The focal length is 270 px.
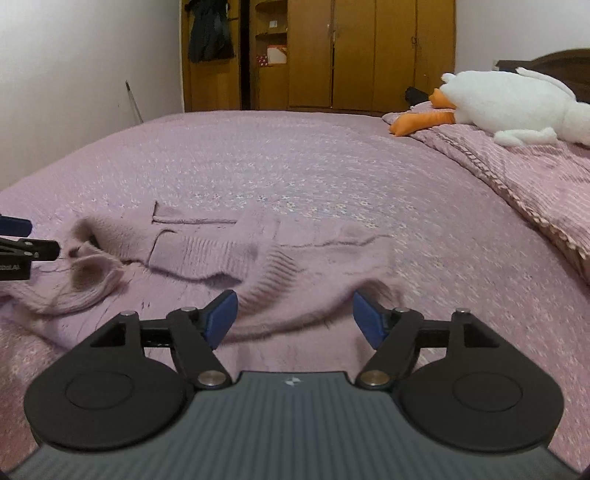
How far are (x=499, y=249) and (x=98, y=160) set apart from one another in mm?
987

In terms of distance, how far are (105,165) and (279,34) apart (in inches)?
96.16

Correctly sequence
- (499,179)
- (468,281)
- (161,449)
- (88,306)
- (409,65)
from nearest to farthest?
1. (161,449)
2. (88,306)
3. (468,281)
4. (499,179)
5. (409,65)

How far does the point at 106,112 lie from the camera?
190.7 cm

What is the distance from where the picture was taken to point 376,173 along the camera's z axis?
0.535m

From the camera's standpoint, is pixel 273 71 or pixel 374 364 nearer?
pixel 374 364

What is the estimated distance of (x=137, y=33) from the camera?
1.896 metres

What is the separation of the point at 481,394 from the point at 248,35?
3.277m

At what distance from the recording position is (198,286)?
0.217 metres

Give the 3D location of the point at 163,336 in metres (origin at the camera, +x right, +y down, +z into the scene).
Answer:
(-0.047, 0.034, 0.085)

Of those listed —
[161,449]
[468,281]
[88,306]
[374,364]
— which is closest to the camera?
[161,449]

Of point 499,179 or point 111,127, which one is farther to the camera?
point 111,127

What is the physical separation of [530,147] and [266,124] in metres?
0.869

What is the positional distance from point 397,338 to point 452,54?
266.4 centimetres

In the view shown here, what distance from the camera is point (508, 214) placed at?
415 mm

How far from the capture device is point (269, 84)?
236.2cm

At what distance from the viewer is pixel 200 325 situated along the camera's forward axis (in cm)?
9.5

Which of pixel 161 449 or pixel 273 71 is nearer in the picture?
pixel 161 449

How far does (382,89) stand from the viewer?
2045 millimetres

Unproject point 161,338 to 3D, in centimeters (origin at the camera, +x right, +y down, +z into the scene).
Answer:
(-4.8, 3.4, 8.5)

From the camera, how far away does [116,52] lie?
68.92 inches

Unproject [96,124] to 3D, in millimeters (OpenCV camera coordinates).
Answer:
(-1814, -1030, 1837)

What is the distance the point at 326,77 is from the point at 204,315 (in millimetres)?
2479
